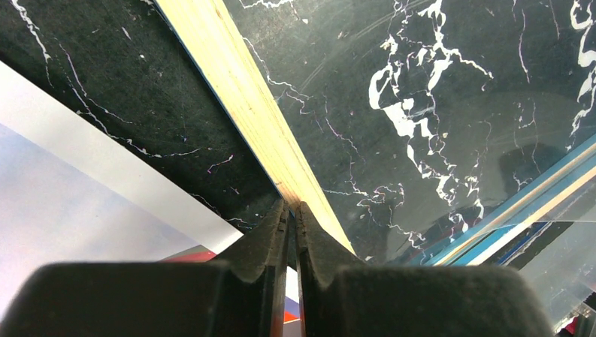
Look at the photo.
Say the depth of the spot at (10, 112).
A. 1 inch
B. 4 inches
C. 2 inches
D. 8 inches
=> B.
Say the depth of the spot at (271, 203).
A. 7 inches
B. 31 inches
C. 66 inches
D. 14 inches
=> A.
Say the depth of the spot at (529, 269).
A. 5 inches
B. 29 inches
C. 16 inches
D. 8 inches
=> C.
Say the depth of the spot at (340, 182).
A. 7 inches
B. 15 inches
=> A.
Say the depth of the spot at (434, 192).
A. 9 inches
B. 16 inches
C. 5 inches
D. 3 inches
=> A.
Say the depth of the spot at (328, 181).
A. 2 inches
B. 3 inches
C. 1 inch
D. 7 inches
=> D.
